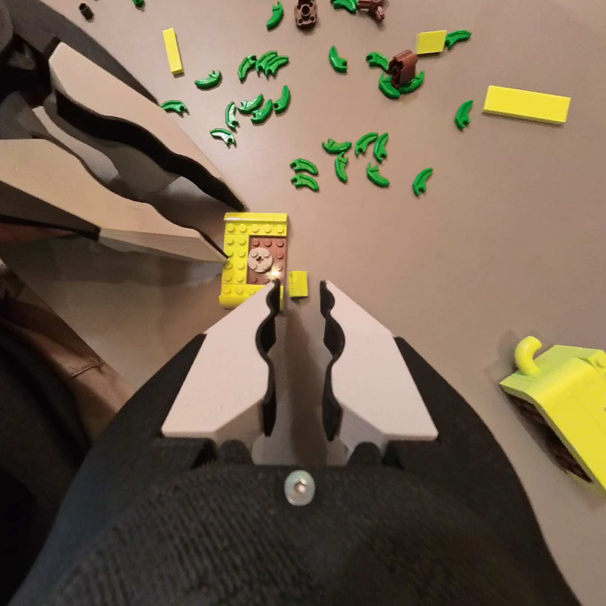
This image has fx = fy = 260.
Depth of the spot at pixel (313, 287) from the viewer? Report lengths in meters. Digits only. 0.17
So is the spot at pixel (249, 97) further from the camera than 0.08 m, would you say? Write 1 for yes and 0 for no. 1
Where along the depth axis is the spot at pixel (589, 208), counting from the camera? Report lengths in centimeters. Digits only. 16
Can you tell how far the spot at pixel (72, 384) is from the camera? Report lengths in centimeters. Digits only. 20
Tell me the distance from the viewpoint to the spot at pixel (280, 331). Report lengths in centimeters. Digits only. 17
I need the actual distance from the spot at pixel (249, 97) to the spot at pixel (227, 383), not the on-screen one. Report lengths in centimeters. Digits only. 20
